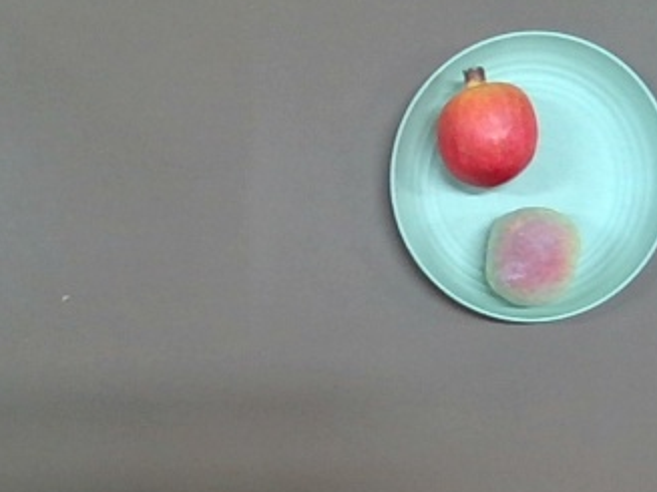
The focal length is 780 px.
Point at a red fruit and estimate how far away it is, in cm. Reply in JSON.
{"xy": [489, 119], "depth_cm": 55.9}
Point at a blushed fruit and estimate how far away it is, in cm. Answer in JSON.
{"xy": [533, 241], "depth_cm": 57.4}
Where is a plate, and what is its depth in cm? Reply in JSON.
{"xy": [601, 169], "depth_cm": 62.6}
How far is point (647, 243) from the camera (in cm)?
61.6
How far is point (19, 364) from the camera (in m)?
0.647
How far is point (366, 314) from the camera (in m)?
0.643
